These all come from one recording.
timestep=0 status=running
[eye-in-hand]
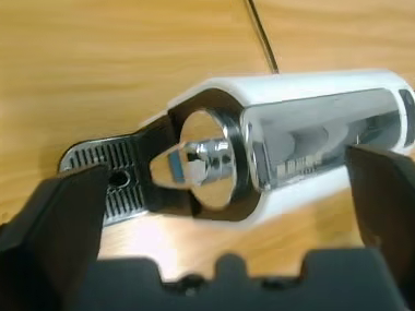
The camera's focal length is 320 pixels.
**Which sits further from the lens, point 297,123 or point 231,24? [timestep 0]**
Point 231,24

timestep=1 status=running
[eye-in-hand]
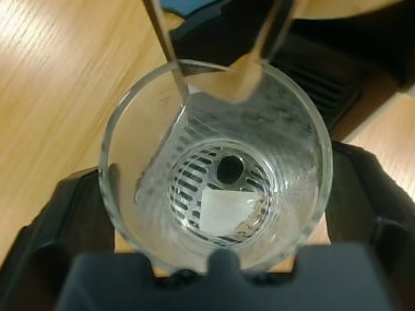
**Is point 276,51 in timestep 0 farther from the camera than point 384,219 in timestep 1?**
Yes

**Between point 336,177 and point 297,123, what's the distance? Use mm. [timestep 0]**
Around 54 millimeters

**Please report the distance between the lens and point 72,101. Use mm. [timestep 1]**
Around 229 millimeters

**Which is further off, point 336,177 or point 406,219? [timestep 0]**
Point 336,177

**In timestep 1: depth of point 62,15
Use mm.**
Around 249 millimeters

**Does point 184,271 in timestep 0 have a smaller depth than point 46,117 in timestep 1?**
No

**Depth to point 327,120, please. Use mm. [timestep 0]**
Around 233 millimeters

